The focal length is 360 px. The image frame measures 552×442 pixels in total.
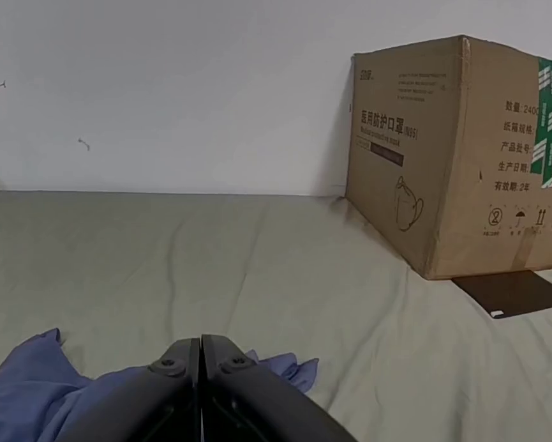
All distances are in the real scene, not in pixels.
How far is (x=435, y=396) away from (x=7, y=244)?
90.5cm

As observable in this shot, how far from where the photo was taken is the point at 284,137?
3.966ft

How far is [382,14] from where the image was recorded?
110.2 cm

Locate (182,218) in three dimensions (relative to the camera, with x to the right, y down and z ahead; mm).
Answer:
(-253, -4, 970)

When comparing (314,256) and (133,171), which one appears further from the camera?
(133,171)

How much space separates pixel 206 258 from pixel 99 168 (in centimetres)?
64.7

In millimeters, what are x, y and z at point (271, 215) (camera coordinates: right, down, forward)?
(-12, -15, 1049)

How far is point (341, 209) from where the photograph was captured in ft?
3.750

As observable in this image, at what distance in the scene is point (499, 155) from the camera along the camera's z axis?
0.669m

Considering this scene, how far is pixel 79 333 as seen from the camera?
478mm

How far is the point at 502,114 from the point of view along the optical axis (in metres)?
0.639

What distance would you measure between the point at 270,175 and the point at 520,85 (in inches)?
32.80

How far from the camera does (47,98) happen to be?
1019 millimetres

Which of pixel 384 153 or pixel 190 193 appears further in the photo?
pixel 190 193

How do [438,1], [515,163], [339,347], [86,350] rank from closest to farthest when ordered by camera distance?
1. [86,350]
2. [339,347]
3. [515,163]
4. [438,1]

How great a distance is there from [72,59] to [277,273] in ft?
3.150

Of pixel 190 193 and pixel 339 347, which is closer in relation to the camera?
pixel 339 347

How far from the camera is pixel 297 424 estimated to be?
2.71 inches

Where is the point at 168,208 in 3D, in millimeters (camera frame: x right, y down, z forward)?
(-312, -34, 1029)

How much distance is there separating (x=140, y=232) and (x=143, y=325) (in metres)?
0.386

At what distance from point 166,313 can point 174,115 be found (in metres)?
0.767

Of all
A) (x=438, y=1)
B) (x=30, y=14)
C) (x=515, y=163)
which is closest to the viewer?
(x=515, y=163)

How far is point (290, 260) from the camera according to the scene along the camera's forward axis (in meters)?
0.786
